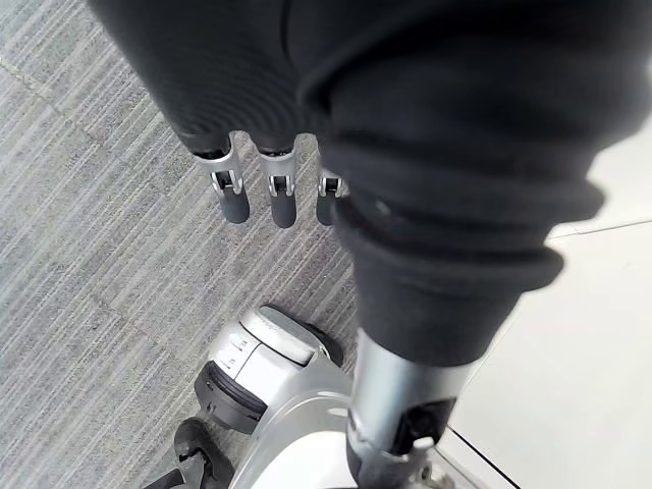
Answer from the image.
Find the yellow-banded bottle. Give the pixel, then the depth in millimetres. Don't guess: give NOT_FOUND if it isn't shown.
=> NOT_FOUND
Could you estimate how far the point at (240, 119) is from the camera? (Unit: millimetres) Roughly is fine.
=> ~89 millimetres.
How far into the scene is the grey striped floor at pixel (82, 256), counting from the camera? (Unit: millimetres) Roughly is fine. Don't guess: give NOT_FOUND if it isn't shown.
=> ~579 millimetres.
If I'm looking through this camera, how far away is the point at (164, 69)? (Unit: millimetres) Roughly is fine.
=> ~72 millimetres.
